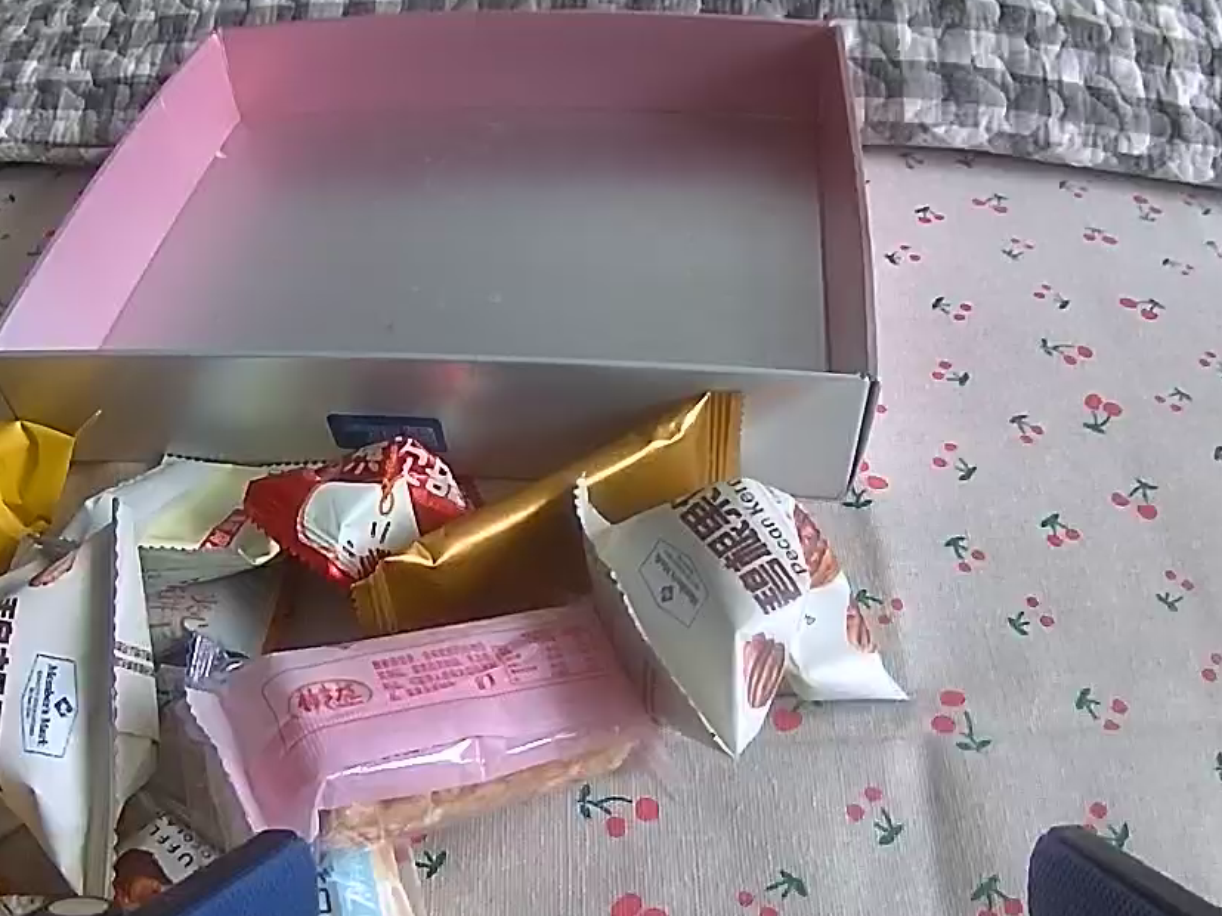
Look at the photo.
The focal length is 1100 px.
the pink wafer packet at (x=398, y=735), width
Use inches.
1.5

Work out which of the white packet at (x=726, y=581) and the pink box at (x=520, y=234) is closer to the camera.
white packet

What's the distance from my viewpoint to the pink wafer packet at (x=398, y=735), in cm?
19.4

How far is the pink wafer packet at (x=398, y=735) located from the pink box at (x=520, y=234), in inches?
8.7

